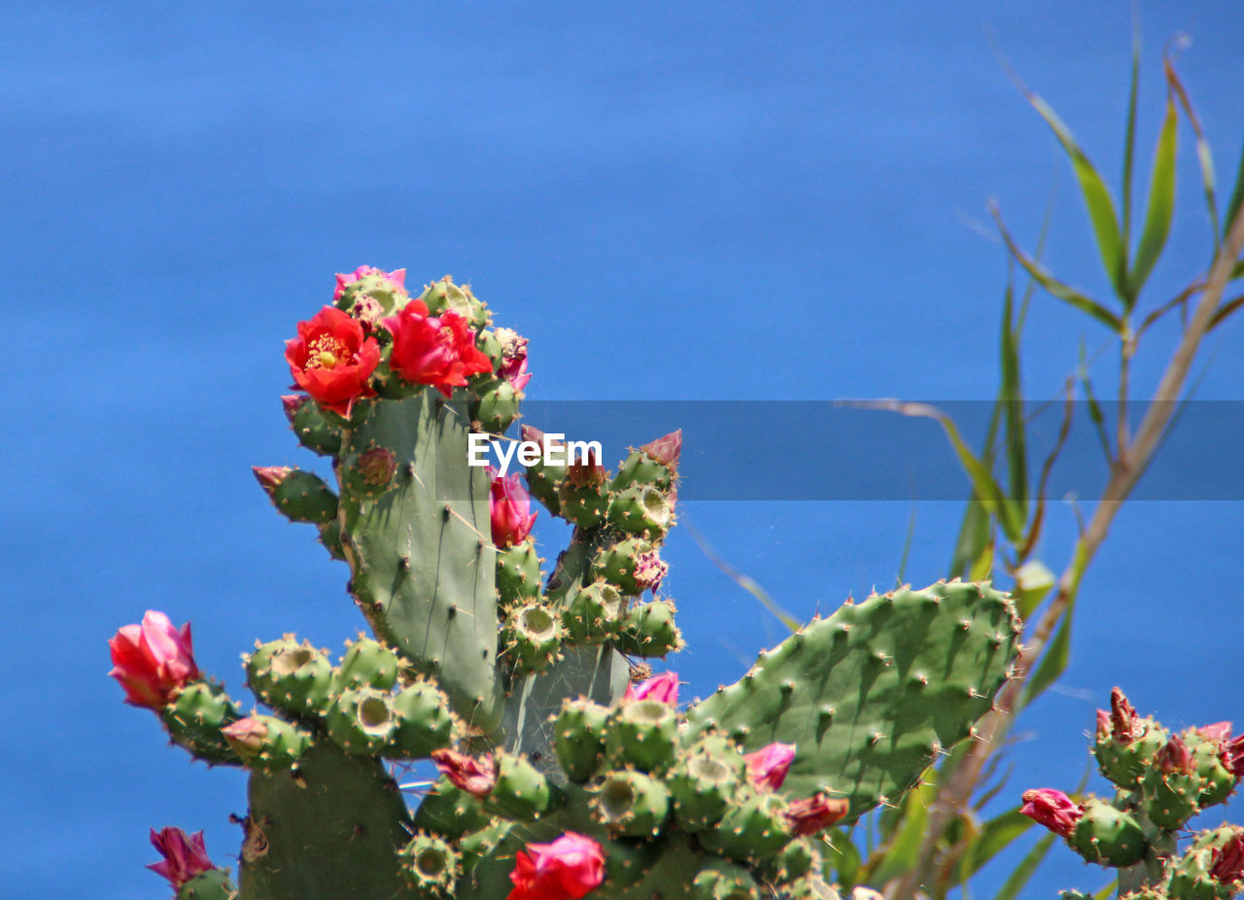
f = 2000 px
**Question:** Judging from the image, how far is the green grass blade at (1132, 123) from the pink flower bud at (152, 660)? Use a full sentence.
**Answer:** The green grass blade at (1132, 123) and the pink flower bud at (152, 660) are 87.6 centimetres apart.

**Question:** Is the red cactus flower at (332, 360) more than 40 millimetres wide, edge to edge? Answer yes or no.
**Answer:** yes

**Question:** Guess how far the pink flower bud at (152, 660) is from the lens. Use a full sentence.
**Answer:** The distance between the lens and the pink flower bud at (152, 660) is 88.9 centimetres.

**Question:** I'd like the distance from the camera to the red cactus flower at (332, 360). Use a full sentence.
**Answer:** The distance from the camera to the red cactus flower at (332, 360) is 91.6 centimetres.

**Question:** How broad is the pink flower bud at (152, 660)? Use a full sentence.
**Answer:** Measured across, the pink flower bud at (152, 660) comes to 4.2 centimetres.

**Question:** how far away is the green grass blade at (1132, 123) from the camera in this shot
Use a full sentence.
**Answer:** The range from the camera to the green grass blade at (1132, 123) is 145.6 centimetres.

